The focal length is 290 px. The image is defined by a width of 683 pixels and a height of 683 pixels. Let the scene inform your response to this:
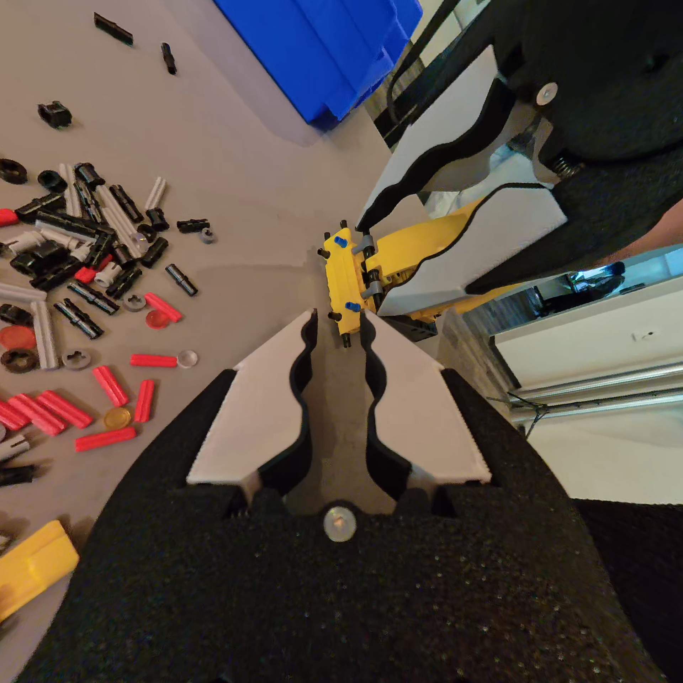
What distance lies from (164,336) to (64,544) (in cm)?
7.4

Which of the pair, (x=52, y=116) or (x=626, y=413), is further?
(x=626, y=413)

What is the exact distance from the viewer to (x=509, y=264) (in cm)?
10.8

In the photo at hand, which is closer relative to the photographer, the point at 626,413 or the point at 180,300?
the point at 180,300

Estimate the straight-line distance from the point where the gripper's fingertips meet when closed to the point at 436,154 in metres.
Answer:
0.088

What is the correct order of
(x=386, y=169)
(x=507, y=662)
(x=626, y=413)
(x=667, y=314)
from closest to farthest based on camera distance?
(x=507, y=662), (x=386, y=169), (x=667, y=314), (x=626, y=413)

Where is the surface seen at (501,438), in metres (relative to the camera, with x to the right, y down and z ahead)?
(0.040, 0.024, 0.072)

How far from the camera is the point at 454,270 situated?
0.413 ft

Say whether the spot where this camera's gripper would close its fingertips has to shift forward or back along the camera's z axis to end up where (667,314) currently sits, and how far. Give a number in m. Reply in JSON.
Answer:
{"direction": "forward", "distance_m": 2.009}

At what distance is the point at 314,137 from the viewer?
0.272 meters

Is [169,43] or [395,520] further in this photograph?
[169,43]

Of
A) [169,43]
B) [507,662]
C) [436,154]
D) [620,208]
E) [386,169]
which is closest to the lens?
[507,662]

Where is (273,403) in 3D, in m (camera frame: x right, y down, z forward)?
(-0.020, 0.018, 0.082)

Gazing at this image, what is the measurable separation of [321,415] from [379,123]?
1607 mm

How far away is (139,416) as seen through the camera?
10.6 centimetres

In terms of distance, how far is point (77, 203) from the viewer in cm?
11.4

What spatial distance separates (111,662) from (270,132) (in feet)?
0.919

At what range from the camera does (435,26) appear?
1.031 metres

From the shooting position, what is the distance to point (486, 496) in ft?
0.198

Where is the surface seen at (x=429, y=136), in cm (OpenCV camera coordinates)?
(4.1, -9.5, 13.3)

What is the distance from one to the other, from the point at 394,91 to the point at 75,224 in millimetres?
4423

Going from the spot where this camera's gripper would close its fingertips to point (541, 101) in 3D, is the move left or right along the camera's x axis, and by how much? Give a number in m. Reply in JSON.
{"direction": "right", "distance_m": 0.065}

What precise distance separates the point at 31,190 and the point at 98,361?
7.0 cm

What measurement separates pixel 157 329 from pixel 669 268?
6.705 metres

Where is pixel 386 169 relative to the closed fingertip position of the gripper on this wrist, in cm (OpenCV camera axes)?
(2.5, -7.9, 0.3)

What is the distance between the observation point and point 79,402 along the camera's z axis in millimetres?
99

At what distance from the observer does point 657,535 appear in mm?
161
